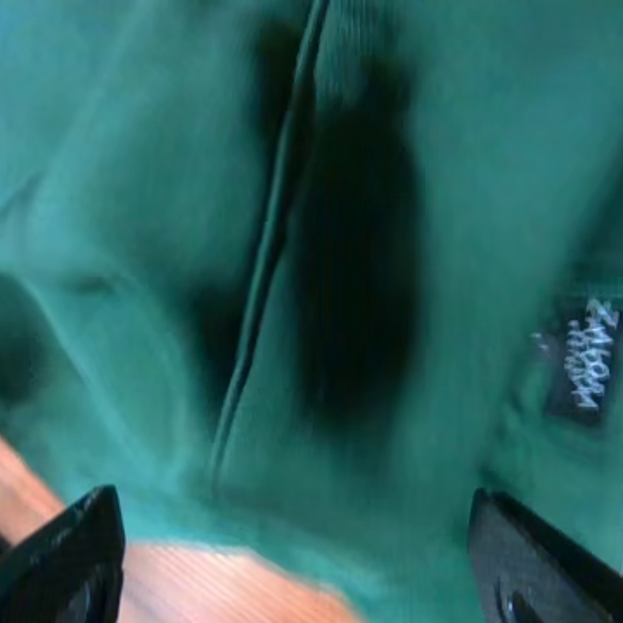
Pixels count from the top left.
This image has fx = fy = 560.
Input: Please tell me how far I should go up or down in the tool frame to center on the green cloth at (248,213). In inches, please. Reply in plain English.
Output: In the end effector's frame, the vertical correction needed to align with the green cloth at (248,213) is 1.3 inches up.
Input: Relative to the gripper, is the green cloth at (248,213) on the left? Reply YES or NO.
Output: YES.
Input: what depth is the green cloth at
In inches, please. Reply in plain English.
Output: The green cloth appears at a camera distance of 5.9 inches.
